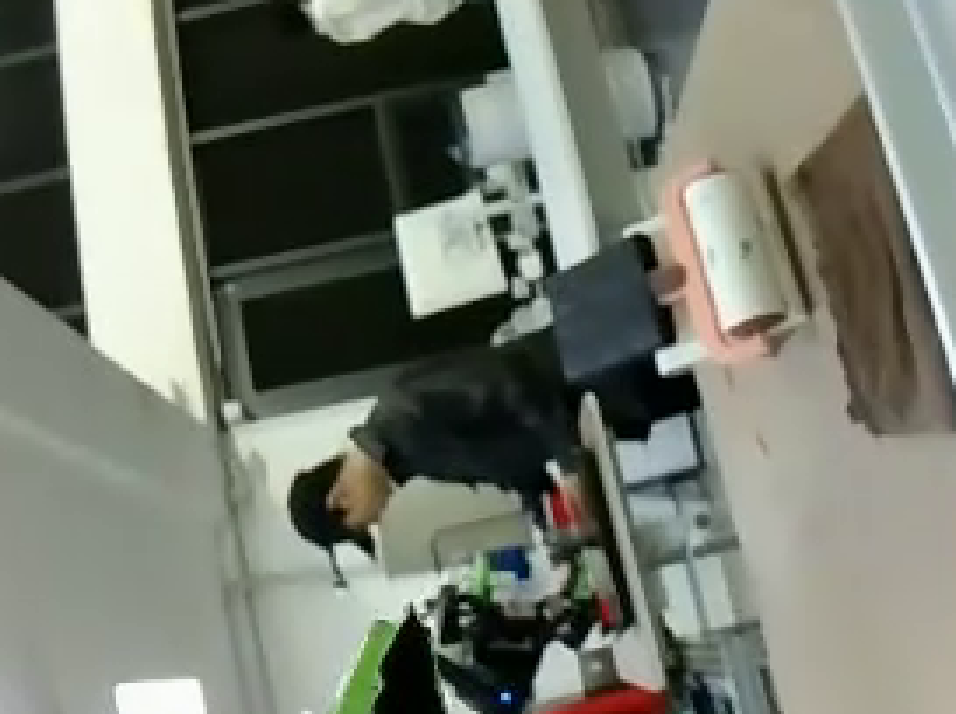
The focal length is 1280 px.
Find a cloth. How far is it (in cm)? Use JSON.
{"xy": [870, 271], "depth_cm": 65.2}
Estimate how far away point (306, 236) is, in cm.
689.3
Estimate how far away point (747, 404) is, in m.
1.049
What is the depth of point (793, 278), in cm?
81.3
